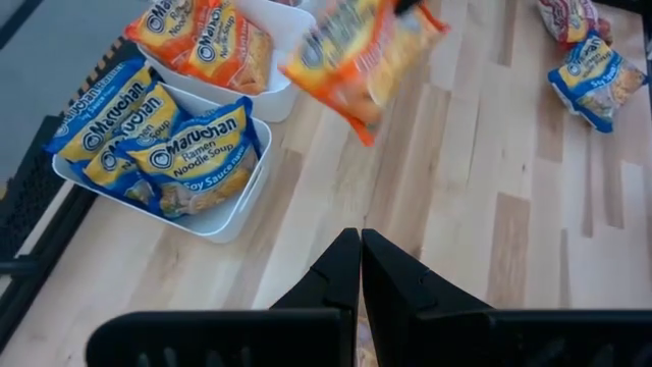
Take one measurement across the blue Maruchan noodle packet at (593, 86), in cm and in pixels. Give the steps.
True size ≈ 11.5 cm
Endpoints: (571, 112), (620, 56)
Size in pixels = √((620 - 571)² + (112 - 56)²) = 74 px
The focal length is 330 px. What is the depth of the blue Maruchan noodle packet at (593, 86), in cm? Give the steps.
Depth = focal length × true size / size in pixels = 330 × 11.5 / 74 = 51.3 cm
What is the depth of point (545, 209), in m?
0.446
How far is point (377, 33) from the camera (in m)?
0.300
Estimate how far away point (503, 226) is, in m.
0.432
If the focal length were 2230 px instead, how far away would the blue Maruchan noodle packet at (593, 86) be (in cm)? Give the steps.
Depth = focal length × true size / size in pixels = 2230 × 11.5 / 74 = 346.6 cm
